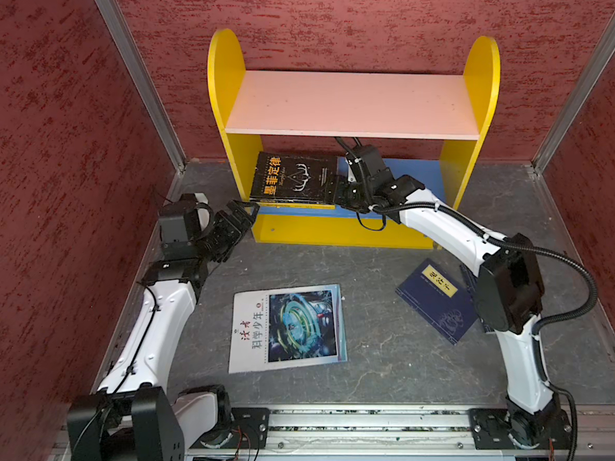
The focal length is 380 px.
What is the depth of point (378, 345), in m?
0.866
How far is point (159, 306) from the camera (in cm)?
52.2
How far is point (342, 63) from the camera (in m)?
1.007
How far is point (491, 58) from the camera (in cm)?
66.8
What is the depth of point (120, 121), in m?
0.952
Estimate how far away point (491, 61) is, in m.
0.666
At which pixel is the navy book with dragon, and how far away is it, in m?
(453, 322), 0.899 m
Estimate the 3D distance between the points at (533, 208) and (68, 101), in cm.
122.0
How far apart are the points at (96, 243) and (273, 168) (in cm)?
43.7
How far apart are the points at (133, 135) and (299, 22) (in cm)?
53.6
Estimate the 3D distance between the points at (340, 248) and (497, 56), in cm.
60.1
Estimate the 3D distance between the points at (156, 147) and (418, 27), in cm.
84.1
